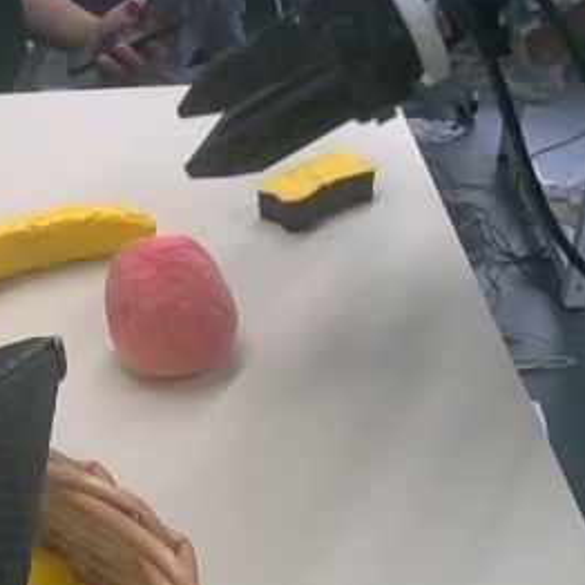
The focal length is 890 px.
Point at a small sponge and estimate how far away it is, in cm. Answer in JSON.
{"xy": [331, 184], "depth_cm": 52.5}
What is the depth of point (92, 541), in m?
0.22
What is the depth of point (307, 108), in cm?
36.7
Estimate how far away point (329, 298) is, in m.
0.46
